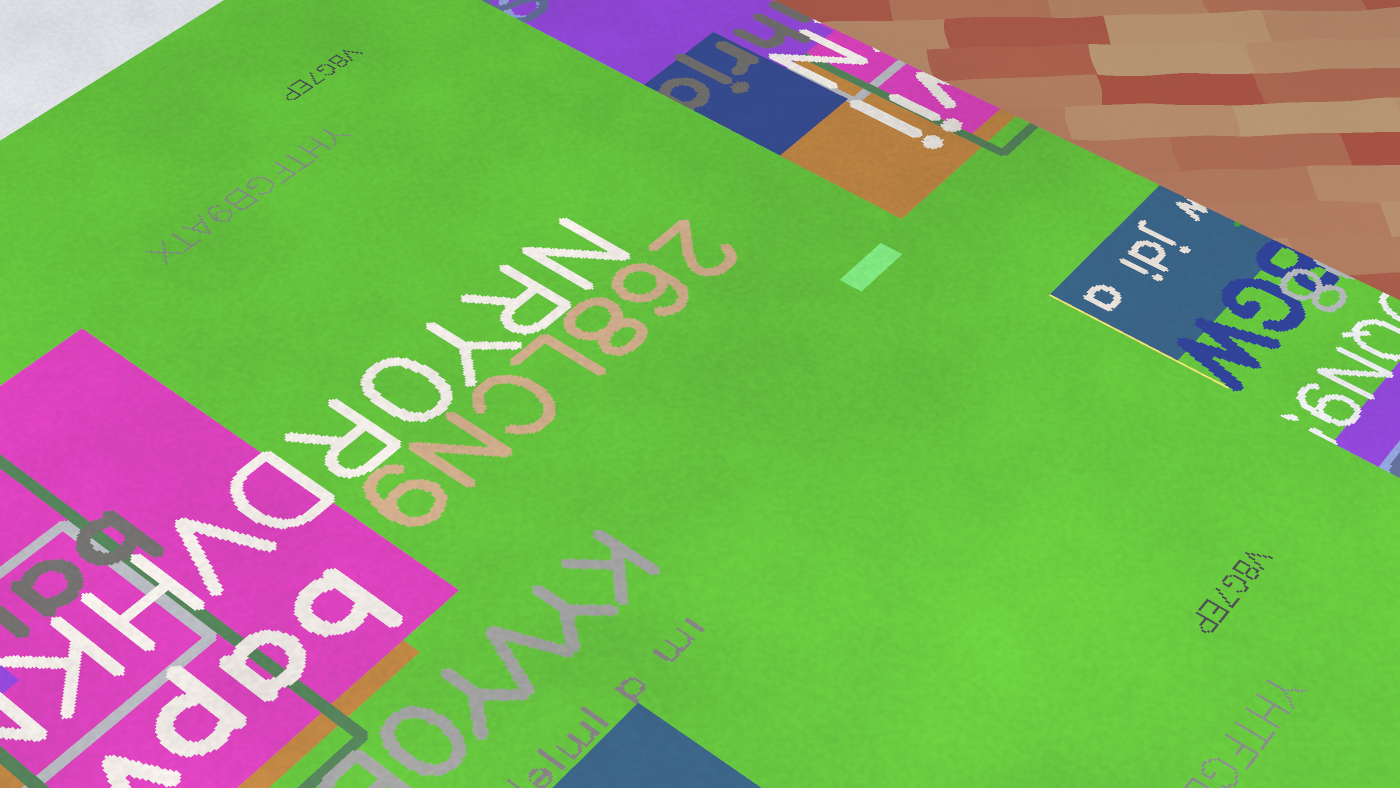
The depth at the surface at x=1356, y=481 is twenty-six centimetres.
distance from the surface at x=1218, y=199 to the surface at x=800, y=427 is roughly eleven centimetres
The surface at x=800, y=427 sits twenty-seven centimetres from the camera.
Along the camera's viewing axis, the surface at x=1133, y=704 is twenty-four centimetres out.
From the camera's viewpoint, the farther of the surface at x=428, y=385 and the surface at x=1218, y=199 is the surface at x=1218, y=199.
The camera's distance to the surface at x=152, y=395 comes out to twenty-seven centimetres.
